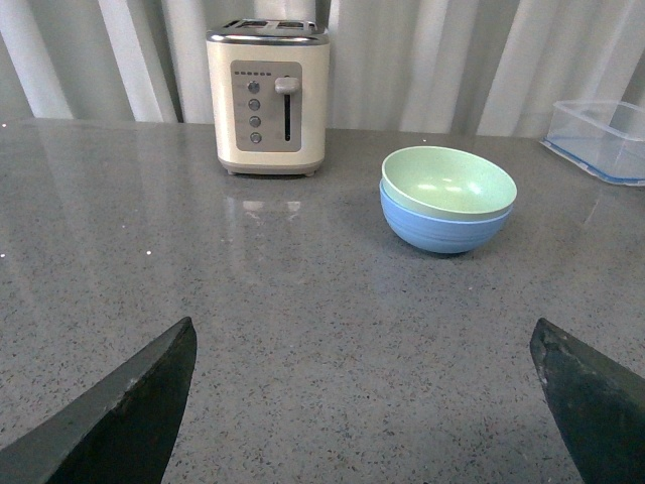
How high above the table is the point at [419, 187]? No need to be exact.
4 centimetres

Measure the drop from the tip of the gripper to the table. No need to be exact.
15 centimetres

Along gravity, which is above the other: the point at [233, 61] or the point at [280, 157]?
the point at [233, 61]

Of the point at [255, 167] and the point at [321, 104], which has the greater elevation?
the point at [321, 104]

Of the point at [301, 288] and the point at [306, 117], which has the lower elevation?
the point at [301, 288]

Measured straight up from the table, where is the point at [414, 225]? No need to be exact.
4 centimetres

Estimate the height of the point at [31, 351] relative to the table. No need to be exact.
0 centimetres

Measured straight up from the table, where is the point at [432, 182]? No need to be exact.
4 centimetres

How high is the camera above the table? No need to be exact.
23 centimetres

